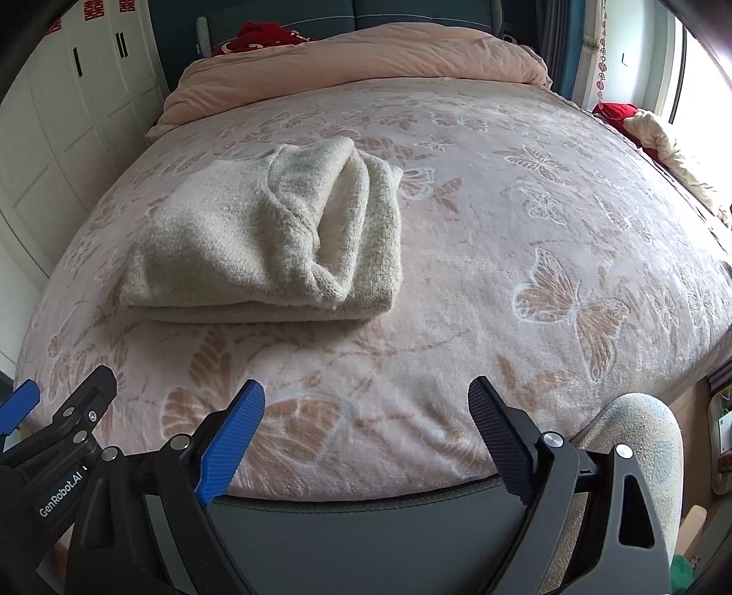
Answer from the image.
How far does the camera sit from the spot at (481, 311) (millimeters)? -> 270 millimeters
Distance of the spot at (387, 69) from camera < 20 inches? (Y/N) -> N
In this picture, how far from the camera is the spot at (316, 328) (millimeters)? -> 265 millimeters
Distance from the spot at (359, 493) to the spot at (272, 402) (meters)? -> 0.106 meters
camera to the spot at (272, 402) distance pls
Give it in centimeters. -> 22.9 centimeters
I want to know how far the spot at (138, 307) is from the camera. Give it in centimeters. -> 26.0 centimeters
